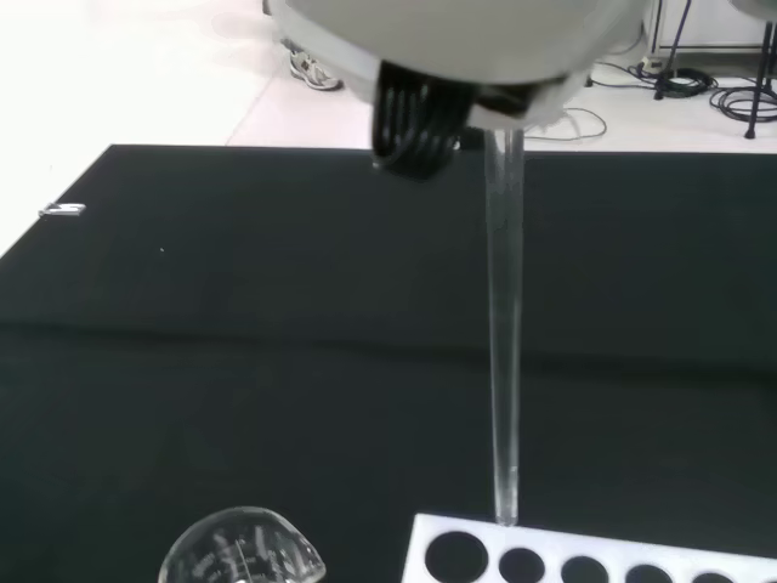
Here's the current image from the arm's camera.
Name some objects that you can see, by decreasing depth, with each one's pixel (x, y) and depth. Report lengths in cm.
coiled black cable: [699, 83]; 272.2 cm
coiled black cable: [736, 103]; 257.6 cm
small silver metal object: [72, 209]; 81.0 cm
white rack with holes: [441, 549]; 36.3 cm

